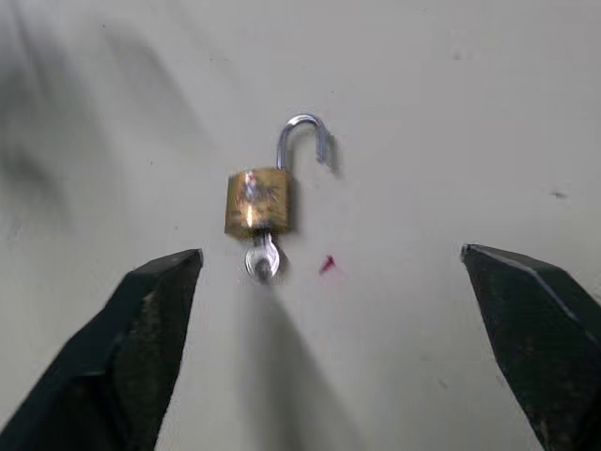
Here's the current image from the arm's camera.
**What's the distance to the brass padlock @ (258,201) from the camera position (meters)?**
0.134 m from the camera.

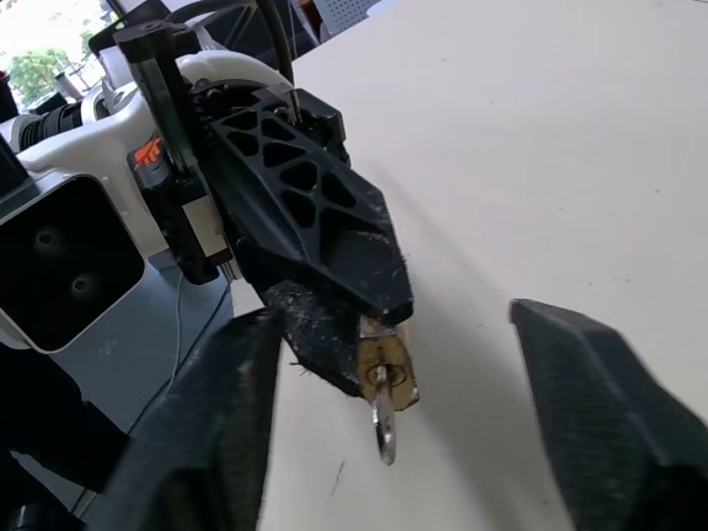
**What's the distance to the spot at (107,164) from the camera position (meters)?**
0.144 m from the camera.

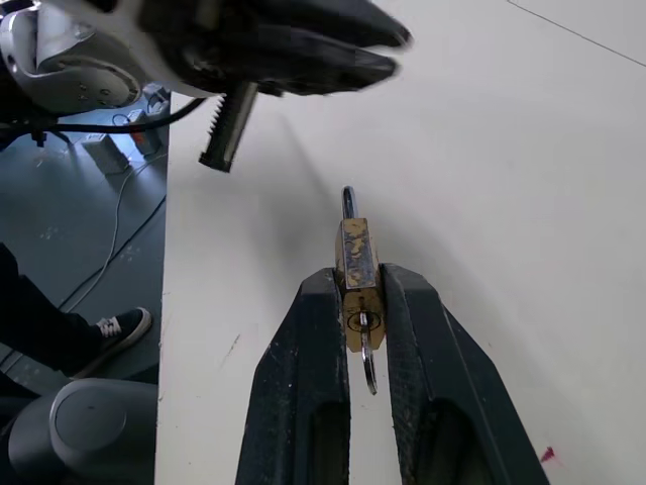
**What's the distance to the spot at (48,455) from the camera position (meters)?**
0.306 m from the camera.

